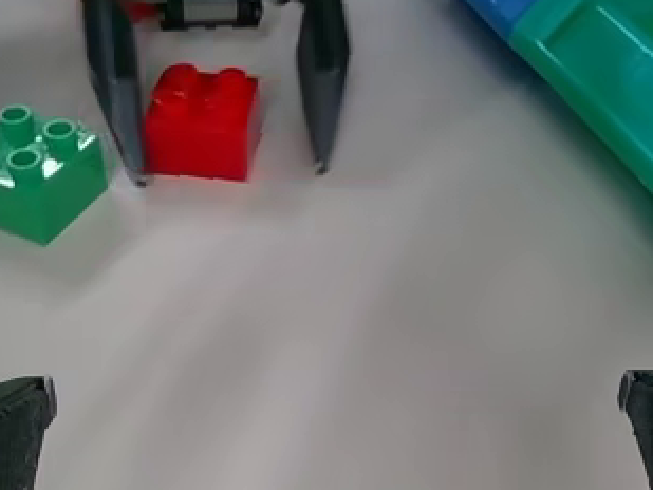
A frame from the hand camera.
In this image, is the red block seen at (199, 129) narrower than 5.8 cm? yes
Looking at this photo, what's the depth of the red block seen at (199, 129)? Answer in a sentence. It's roughly 24.9 cm from the lens.
